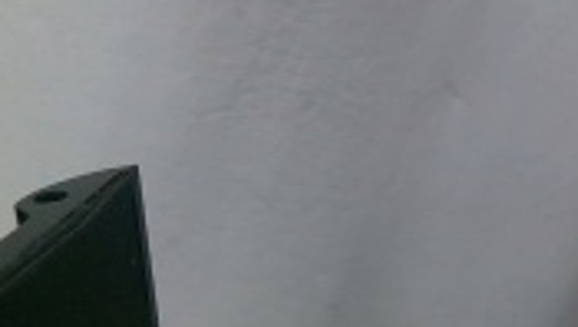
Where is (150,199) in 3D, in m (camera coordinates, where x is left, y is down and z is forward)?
(0.032, 0.009, 0.178)

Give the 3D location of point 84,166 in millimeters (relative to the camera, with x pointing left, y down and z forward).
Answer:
(48, 1, 183)

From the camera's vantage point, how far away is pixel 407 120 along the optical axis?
0.154 m

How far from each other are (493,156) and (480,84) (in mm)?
16

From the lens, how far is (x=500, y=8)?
0.144 meters

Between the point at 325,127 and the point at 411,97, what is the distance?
0.067 feet

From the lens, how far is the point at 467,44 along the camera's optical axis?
14.7 cm

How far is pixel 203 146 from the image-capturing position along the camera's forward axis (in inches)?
6.74

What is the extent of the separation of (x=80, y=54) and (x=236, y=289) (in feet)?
0.217

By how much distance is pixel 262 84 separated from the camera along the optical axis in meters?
0.164

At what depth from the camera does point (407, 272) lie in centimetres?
15.9

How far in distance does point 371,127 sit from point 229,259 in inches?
1.84

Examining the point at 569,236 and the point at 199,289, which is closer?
the point at 569,236

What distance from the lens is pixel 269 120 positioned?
0.541 ft

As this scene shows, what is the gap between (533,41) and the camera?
0.142 metres

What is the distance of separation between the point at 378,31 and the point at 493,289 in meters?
0.062

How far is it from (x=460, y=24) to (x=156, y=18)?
0.070m

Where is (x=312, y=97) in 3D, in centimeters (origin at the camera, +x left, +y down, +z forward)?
(-0.6, -1.5, 16.1)

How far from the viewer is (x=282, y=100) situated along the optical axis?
16.3 cm
